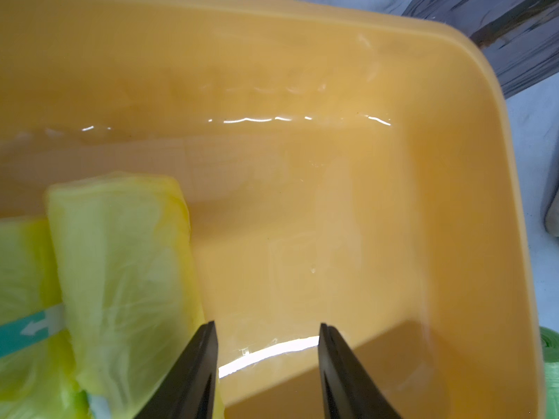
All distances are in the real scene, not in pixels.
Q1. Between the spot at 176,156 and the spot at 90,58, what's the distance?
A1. 57 millimetres

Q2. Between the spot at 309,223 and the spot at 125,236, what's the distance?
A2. 112 millimetres

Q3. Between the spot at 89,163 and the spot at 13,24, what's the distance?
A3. 64 millimetres

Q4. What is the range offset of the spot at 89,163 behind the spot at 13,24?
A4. 52 millimetres

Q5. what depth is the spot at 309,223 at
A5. 169 millimetres

